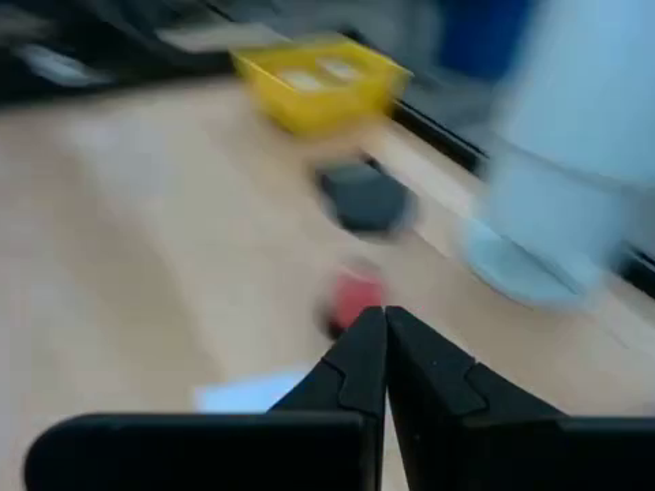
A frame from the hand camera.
Okay, how far behind the spot at (612, 145) does the spot at (239, 119) sit?
A) 26.1 centimetres
B) 14.5 centimetres
C) 46.8 centimetres
A
How far off is the spot at (426, 131) from whoever took this picture?
A) 31.7 centimetres
B) 20.5 centimetres
C) 49.0 centimetres
C
Work out whether the spot at (625, 160) or the spot at (569, 326) is the more distant one.
A) the spot at (569, 326)
B) the spot at (625, 160)
A
